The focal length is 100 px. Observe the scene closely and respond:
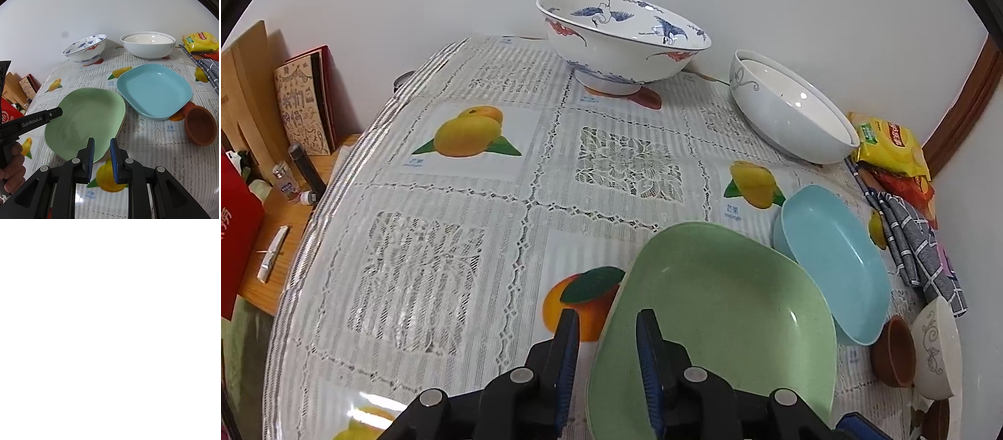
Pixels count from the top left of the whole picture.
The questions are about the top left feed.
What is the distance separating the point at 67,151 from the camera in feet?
0.53

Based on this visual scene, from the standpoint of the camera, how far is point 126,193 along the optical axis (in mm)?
113

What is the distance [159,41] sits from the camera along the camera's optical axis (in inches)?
12.37

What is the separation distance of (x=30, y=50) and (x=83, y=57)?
0.44 meters

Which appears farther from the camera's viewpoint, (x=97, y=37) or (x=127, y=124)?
(x=97, y=37)

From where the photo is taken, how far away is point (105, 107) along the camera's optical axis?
18.7 centimetres

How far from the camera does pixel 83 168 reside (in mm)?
62

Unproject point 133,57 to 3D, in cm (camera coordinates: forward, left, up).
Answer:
(32.8, -8.8, 18.6)

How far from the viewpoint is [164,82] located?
0.21 metres

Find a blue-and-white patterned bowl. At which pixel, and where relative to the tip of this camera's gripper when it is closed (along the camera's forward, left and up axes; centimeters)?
[85, 49], offset (14.7, 6.1, 23.0)

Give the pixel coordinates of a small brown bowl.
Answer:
(200, 124)

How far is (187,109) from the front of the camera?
166 millimetres

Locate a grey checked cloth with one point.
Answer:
(214,74)

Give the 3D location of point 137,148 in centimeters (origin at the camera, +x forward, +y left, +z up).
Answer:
(15.3, -4.5, -6.1)

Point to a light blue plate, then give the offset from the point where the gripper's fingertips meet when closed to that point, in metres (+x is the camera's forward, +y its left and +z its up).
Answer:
(154, 91), offset (0.080, -0.106, 0.083)

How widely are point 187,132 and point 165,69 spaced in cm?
15.9

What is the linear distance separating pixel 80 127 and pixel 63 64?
41.4cm

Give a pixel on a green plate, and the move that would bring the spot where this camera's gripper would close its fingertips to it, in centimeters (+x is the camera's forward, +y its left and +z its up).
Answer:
[86,121], offset (5.8, 3.3, 2.1)

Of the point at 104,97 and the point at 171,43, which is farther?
the point at 171,43

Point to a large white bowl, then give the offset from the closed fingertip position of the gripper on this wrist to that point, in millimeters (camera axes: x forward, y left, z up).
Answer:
(147, 44), offset (99, -113, 216)

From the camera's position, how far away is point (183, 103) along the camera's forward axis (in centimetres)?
15.7

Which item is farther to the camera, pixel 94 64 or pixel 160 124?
pixel 94 64

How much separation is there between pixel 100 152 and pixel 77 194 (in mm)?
85
